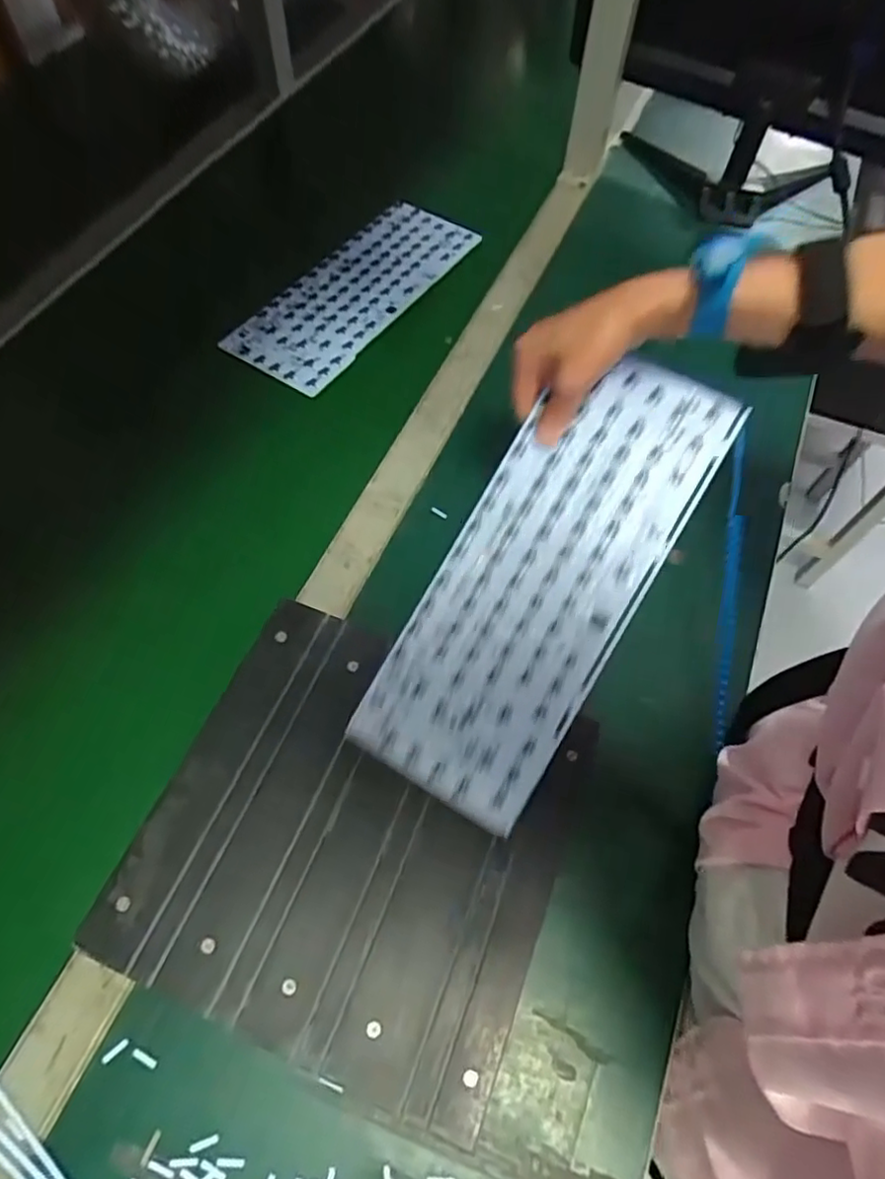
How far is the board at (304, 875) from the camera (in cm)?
40.6
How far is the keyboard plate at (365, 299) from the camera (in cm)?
68.5
